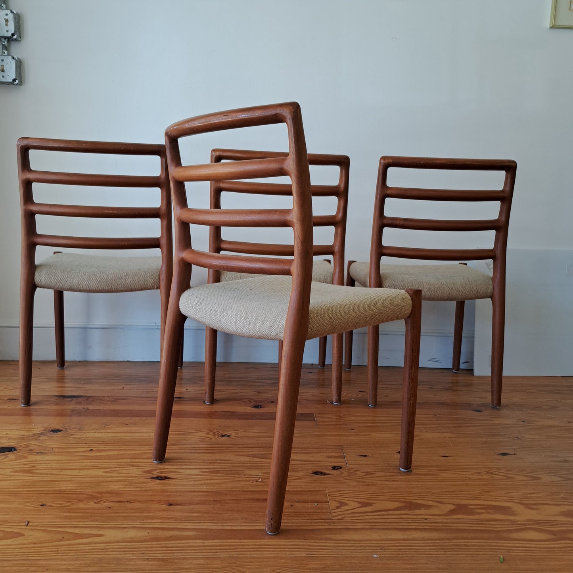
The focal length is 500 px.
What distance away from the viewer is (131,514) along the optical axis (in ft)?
3.35

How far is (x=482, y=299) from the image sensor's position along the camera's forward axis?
7.15 feet

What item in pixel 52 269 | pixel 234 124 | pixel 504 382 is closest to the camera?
pixel 234 124

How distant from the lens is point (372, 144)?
2.27 m

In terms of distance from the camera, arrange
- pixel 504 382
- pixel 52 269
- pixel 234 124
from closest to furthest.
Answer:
pixel 234 124 → pixel 52 269 → pixel 504 382

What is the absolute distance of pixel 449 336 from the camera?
230 centimetres

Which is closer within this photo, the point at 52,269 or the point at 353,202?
the point at 52,269

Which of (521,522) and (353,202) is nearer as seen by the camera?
(521,522)

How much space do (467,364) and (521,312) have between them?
0.33m

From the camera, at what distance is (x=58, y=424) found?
4.91 ft

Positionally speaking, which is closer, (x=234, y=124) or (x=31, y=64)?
(x=234, y=124)

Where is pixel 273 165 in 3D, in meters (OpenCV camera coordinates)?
(-0.03, -0.23, 0.95)

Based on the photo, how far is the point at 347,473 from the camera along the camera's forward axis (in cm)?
123

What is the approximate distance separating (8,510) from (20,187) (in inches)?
39.1

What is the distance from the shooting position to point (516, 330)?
2.19 m

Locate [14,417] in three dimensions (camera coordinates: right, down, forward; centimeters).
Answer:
(-84, 40, 154)

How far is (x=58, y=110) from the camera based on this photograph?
7.13 feet

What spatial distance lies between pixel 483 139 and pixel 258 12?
116cm

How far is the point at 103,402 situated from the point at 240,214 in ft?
3.33

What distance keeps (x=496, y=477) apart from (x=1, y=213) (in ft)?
7.12

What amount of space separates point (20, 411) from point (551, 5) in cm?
269

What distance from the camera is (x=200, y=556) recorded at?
90 centimetres

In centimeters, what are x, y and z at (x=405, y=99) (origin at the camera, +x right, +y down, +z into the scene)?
(54, -85, 226)
